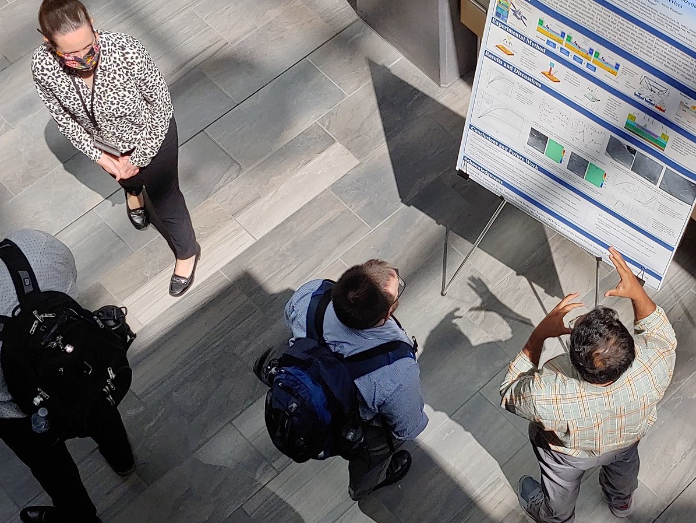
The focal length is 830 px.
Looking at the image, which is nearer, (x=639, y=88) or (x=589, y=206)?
(x=639, y=88)

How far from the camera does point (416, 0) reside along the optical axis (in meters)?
3.86

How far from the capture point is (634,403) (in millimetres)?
2329

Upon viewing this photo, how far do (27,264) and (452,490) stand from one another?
176cm

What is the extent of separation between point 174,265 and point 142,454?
85 cm

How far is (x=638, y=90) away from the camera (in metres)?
2.32

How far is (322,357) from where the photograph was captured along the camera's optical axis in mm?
2330

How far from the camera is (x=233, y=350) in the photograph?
11.5 ft

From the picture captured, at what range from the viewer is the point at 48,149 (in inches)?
160

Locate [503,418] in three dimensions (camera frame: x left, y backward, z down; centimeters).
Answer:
(-61, -327, 61)

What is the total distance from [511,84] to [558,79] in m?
0.19

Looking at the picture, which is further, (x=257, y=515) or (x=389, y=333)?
(x=257, y=515)

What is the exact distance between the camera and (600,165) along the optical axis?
102 inches

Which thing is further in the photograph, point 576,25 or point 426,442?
point 426,442

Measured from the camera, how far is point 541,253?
360 cm

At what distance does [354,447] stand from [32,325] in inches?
39.1

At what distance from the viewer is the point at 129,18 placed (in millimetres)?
4407

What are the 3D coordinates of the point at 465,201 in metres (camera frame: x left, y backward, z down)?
(-0.53, -3.75, -0.27)

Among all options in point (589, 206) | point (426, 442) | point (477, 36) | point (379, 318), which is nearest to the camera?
point (379, 318)

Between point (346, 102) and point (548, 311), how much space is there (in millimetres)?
1430

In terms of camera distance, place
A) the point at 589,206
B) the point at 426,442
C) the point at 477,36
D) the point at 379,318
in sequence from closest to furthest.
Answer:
the point at 379,318 < the point at 589,206 < the point at 426,442 < the point at 477,36

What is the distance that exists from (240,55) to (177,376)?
1.73 meters

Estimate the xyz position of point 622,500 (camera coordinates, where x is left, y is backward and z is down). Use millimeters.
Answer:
(-983, -2983, 854)
